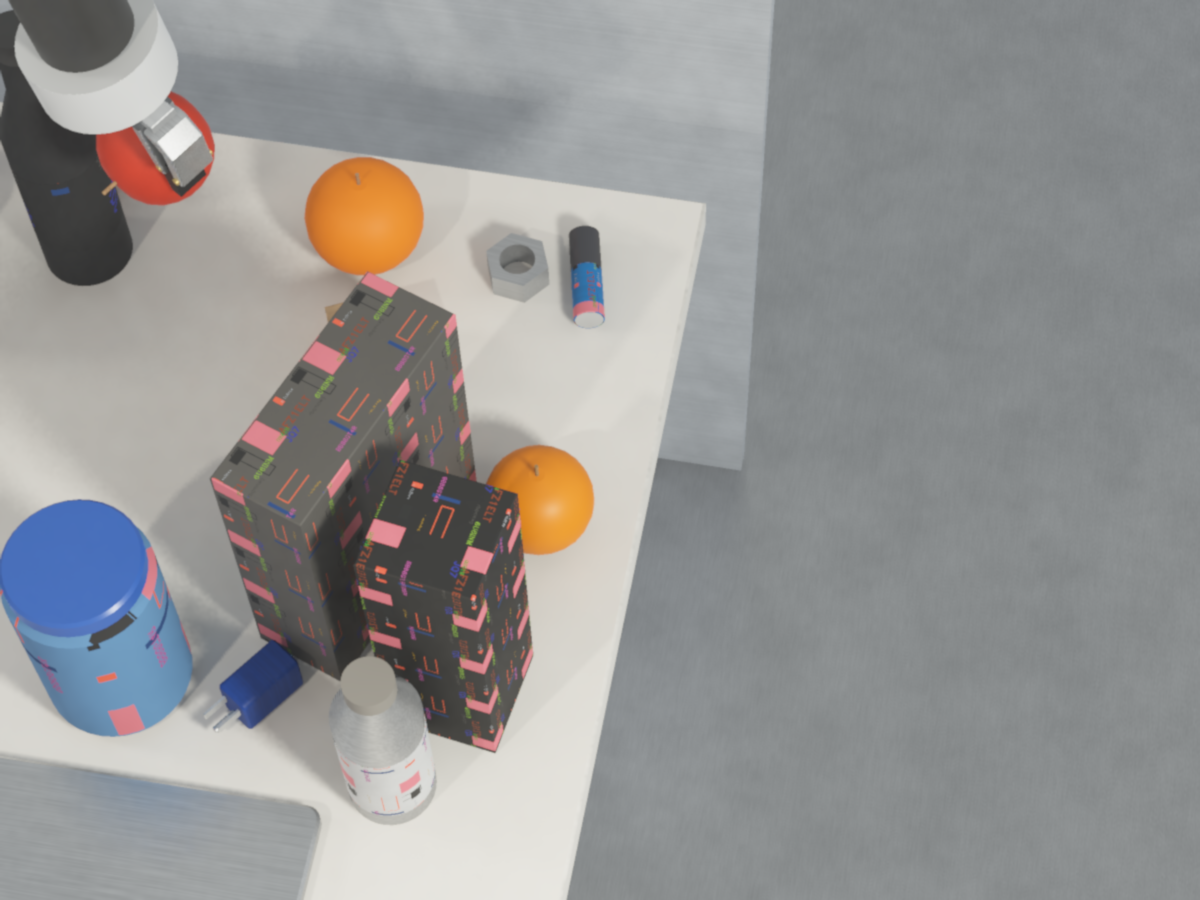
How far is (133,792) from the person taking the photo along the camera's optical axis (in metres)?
1.434

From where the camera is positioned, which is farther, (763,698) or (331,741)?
(763,698)

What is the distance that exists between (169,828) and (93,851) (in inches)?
1.80

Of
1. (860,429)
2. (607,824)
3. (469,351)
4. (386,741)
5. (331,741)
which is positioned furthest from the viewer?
(860,429)

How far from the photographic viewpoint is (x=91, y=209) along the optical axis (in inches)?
61.77

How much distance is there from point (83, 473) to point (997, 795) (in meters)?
1.077

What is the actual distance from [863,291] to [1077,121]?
340 millimetres

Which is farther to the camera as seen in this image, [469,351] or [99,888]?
[469,351]

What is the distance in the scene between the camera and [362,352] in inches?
53.57

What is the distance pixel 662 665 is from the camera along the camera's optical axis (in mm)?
2376

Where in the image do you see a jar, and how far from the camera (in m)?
(95, 617), 1.339 m

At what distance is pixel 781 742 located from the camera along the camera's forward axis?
233.2 cm

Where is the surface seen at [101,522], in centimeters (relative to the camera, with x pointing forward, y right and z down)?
(136.9, -28.4, 4.1)

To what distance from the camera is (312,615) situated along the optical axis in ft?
4.627

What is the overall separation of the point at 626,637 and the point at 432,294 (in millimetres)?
833

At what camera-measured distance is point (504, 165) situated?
210.6cm

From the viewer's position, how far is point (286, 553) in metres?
1.351

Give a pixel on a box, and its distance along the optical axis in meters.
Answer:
(449, 599), 1.286 meters

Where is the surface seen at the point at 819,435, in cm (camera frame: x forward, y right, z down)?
(250.5, 22.8, -1.5)
